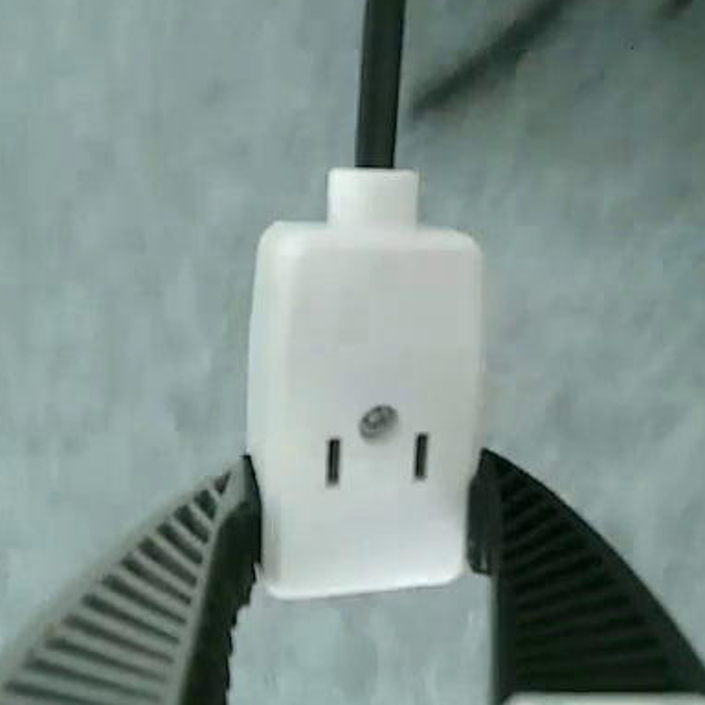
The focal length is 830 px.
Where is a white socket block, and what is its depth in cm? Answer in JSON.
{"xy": [369, 362], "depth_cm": 11.7}
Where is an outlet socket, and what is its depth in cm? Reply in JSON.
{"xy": [369, 401], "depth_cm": 11.8}
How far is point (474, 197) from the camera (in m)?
0.23
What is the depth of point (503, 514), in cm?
11.4
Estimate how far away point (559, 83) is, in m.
0.22
